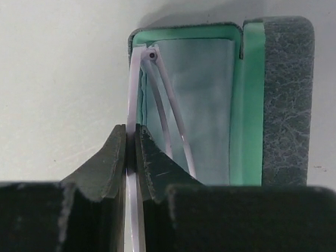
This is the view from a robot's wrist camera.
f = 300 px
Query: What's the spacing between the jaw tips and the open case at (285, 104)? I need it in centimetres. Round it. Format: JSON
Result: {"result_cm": 7}
